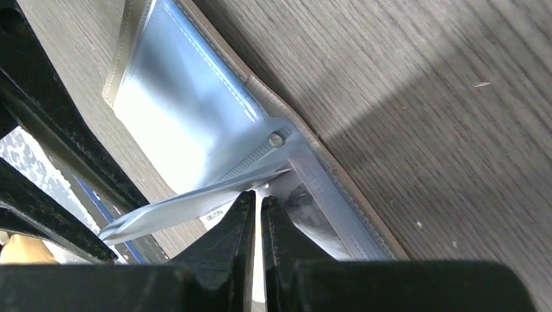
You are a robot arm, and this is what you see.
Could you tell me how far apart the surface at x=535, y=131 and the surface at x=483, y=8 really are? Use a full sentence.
From the surface at x=535, y=131 to the surface at x=483, y=8 it is 3.1 cm.
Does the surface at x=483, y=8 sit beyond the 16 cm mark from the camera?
no
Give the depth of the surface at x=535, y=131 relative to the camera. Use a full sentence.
The distance between the camera and the surface at x=535, y=131 comes out to 8.8 cm.
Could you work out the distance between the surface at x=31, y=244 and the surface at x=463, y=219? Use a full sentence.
The real-world distance between the surface at x=31, y=244 and the surface at x=463, y=219 is approximately 88.2 cm.
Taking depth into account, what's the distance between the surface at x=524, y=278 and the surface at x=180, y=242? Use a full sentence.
A string stretched from the surface at x=524, y=278 to the surface at x=180, y=242 would measure 21.5 cm.
